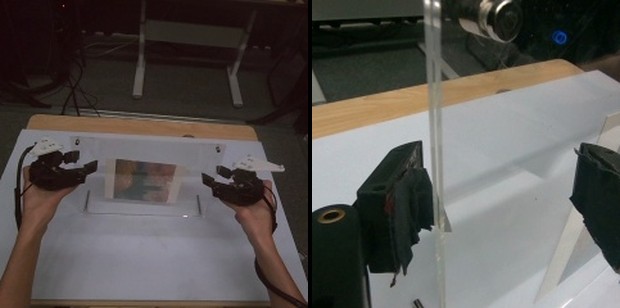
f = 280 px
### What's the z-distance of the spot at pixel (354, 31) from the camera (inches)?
about 77.4 inches

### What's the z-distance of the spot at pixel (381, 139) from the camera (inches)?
about 13.8 inches

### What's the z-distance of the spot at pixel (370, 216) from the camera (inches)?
about 2.8 inches

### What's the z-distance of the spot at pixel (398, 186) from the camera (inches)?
about 3.0 inches

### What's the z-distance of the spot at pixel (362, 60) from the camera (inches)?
about 68.2 inches

